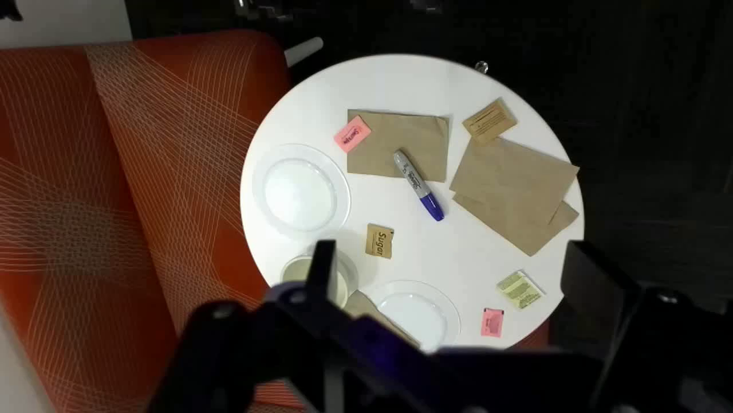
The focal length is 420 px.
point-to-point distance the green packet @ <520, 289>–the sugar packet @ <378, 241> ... 0.265 metres.
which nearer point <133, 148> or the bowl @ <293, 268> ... The bowl @ <293, 268>.
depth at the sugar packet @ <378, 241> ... 0.757 metres.
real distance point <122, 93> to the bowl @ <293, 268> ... 0.663 metres.
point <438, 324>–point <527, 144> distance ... 0.377 metres.
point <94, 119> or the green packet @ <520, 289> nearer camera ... The green packet @ <520, 289>.
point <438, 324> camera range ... 0.808 metres.
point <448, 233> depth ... 0.723 metres.
